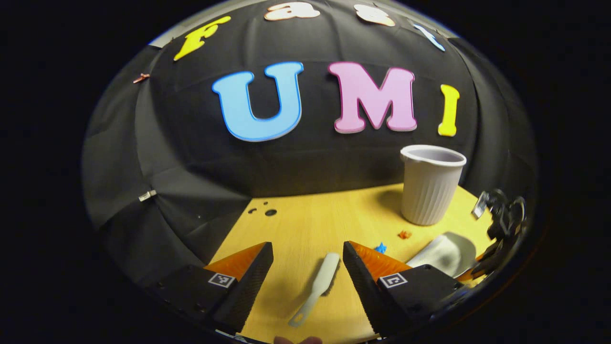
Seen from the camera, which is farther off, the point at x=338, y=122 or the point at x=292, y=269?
The point at x=338, y=122.
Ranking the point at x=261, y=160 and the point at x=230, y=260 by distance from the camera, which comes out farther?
The point at x=261, y=160.
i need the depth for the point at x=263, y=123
0.464 m.
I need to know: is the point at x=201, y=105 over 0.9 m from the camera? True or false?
False.
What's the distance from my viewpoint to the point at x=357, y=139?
0.495 m.
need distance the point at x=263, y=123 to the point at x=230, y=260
0.462 m.
